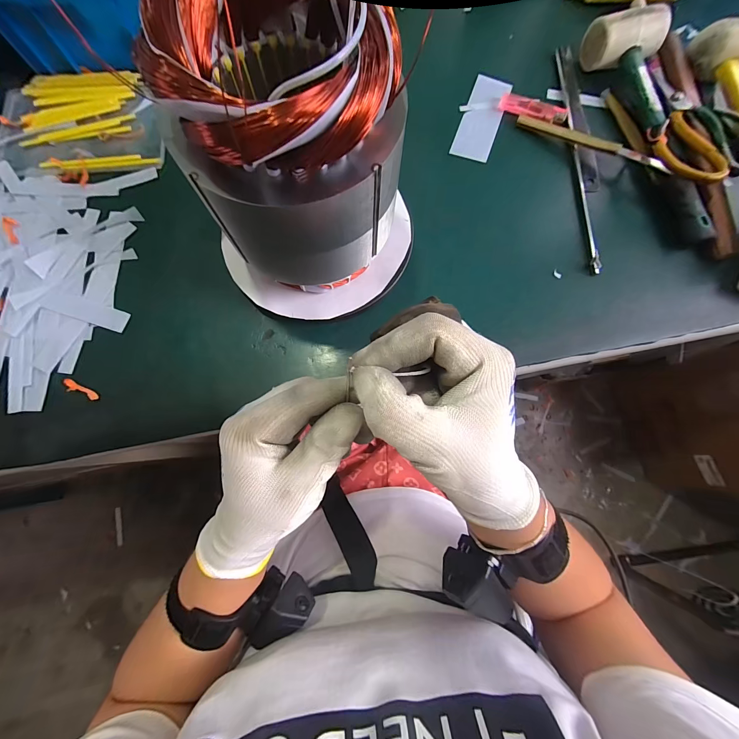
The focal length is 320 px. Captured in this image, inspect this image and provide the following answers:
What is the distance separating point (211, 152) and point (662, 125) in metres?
0.465

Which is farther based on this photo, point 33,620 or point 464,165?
point 33,620

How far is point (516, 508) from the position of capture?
18.4cm

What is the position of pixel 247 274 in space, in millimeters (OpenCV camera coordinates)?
(-124, -97, 329)

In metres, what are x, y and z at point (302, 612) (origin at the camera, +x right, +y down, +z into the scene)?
(-0.052, 0.189, 0.251)

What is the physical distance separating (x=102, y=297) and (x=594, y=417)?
129.2 centimetres

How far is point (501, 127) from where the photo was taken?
15.21 inches

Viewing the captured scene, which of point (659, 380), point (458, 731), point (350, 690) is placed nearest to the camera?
point (458, 731)

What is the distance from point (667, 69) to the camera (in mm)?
383

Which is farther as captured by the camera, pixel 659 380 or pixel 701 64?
pixel 659 380

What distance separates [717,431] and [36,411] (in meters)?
1.300

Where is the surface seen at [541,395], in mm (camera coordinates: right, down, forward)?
(588, 87, 1100)

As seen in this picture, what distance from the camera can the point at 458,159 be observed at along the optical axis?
37.7 centimetres

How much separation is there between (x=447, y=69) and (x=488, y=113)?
8.1 centimetres

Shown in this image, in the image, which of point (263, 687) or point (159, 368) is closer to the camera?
point (263, 687)

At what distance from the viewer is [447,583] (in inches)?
8.66

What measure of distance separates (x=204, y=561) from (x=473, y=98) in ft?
1.781

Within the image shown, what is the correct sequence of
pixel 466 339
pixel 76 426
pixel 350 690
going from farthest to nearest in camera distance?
1. pixel 76 426
2. pixel 350 690
3. pixel 466 339

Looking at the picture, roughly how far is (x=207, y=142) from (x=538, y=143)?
1.257ft

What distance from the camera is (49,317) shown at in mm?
326

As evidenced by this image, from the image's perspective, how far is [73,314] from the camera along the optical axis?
32.7 centimetres

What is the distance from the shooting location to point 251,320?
13.08 inches

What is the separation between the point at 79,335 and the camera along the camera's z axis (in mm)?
323
